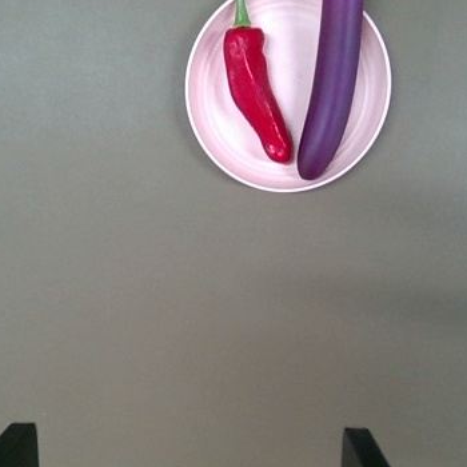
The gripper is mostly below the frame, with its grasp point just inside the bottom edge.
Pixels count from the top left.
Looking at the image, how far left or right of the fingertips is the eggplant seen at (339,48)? Close to 11.2 centimeters to the right.
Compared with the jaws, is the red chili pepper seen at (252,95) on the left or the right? Right, that's it.
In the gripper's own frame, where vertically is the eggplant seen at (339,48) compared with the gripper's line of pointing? Shift 22.3 centimeters up to line up.
